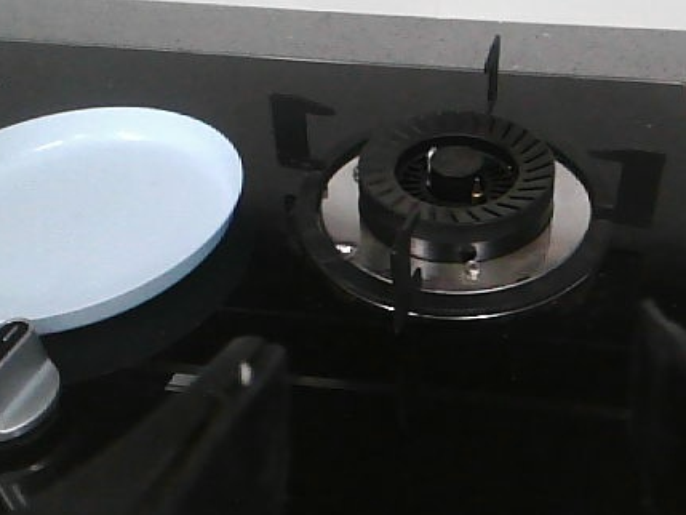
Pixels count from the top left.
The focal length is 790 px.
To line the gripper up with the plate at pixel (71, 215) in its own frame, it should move 210 mm to the left and 104 mm down.
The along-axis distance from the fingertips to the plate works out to 303 mm.
